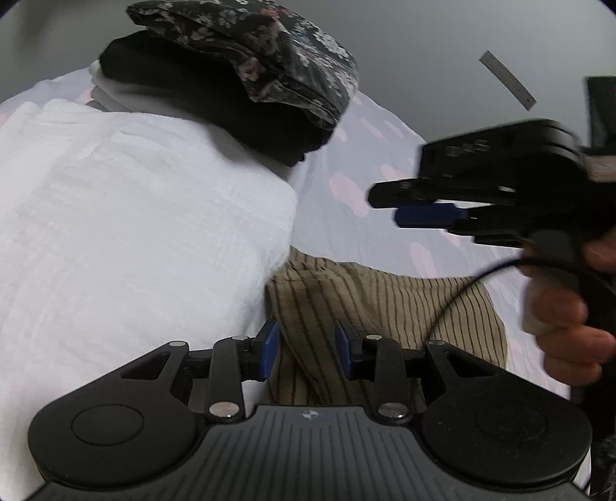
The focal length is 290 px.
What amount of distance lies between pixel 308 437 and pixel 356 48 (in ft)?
5.847

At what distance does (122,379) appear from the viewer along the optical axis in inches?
2.37

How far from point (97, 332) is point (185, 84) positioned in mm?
193

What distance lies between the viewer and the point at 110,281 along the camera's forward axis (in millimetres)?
104

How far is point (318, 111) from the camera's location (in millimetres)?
180

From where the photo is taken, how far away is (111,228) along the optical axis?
11.6 centimetres

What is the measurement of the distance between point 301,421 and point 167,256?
0.349 ft

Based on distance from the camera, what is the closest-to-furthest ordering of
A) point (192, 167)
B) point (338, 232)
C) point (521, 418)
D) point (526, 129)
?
point (521, 418) → point (526, 129) → point (192, 167) → point (338, 232)

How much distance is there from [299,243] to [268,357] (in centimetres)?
18.1

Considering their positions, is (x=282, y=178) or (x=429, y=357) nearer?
(x=429, y=357)

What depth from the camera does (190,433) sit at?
4.8 cm

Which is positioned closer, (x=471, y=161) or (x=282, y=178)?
(x=471, y=161)

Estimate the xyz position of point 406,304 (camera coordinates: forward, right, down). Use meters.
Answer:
(0.277, 0.102, 0.054)

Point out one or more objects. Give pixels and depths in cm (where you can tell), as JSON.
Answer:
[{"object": "tan striped garment", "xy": [385, 304]}, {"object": "grey strip", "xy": [506, 79], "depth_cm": 107.6}, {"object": "folded white textured cloth", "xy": [127, 216], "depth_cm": 12.4}, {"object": "polka-dot bed cover", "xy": [385, 238], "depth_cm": 36.3}]

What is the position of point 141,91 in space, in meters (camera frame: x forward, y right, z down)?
(0.188, -0.150, -0.144)

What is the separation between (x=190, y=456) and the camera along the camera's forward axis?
0.042m

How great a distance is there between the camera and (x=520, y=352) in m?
0.430

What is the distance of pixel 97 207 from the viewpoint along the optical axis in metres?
0.116
